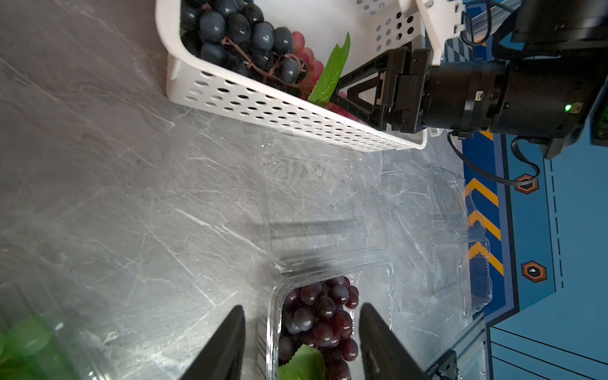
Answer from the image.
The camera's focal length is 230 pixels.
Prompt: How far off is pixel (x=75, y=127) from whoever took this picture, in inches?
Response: It's 6.1 inches away.

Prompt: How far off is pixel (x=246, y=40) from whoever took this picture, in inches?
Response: It's 6.8 inches away.

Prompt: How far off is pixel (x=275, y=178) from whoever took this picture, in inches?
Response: It's 9.8 inches away.

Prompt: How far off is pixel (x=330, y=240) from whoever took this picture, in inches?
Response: It's 11.5 inches away.

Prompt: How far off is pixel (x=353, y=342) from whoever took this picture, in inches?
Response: It's 8.6 inches away.

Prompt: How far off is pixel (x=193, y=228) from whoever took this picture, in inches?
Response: It's 7.7 inches away.

